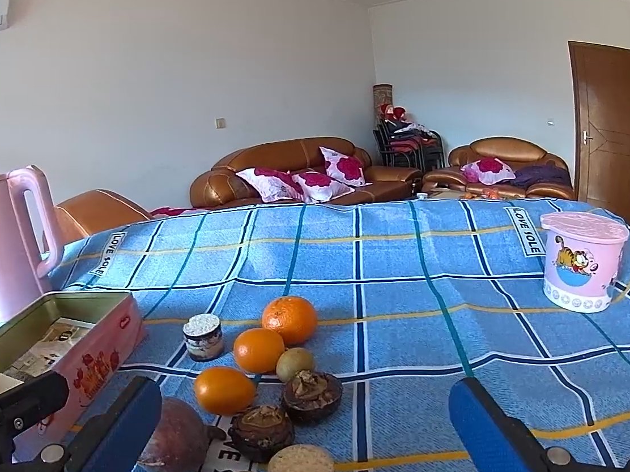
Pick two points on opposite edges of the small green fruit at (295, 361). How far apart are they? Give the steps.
True size: about 2.8 cm
Endpoints: (275, 371), (312, 354)
Size in the image = sqrt((312 - 275)^2 + (371 - 354)^2) = 41 px
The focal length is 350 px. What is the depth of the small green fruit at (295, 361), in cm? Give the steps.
Depth = focal length * true size / size in the image = 350 * 2.8 / 41 = 23.9 cm
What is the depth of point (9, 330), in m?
0.273
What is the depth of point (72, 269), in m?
0.493
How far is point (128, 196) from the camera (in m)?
2.246
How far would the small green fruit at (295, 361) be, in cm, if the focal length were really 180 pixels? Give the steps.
Depth = focal length * true size / size in the image = 180 * 2.8 / 41 = 12.3 cm
